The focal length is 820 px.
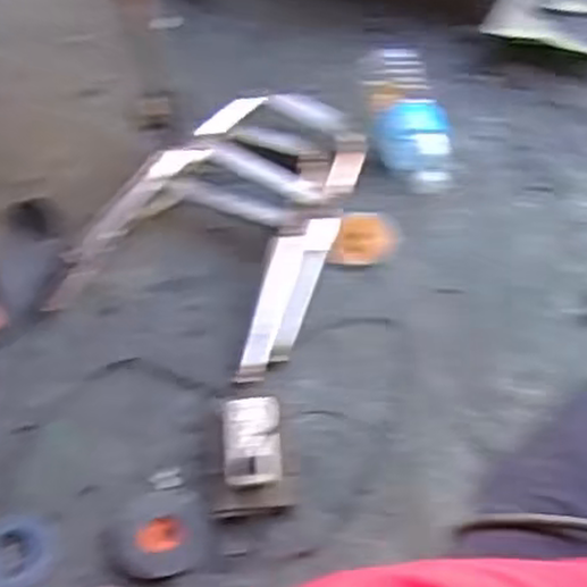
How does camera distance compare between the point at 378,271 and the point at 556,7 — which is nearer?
the point at 378,271

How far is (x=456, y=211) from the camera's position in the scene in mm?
1114

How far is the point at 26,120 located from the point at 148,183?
34.4 cm

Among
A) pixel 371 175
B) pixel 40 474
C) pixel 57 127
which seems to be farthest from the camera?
pixel 57 127

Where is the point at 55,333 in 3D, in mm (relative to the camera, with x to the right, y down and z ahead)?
(-317, 56, 1138)

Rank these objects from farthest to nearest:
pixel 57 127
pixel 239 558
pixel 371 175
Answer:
pixel 57 127 > pixel 371 175 > pixel 239 558

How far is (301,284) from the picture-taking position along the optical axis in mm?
1078

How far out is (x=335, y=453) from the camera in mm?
946

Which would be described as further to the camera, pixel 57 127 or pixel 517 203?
pixel 57 127

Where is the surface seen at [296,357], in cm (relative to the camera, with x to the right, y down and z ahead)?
(0.6, 8.3, 106.0)

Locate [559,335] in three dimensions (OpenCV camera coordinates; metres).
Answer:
(0.339, 0.053, 1.019)

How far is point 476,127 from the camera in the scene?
1268mm

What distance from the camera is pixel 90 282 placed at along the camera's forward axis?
1.166m

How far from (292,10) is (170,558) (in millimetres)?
966

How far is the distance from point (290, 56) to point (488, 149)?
43.3cm

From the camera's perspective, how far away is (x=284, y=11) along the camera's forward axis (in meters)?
1.471

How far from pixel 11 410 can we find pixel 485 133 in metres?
0.785

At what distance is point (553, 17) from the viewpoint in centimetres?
122.4

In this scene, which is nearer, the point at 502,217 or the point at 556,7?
the point at 502,217

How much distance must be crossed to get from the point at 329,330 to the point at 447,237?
0.204 meters

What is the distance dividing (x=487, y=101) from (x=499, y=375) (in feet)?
1.589

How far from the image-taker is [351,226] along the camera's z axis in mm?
1125

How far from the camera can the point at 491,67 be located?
4.284 feet
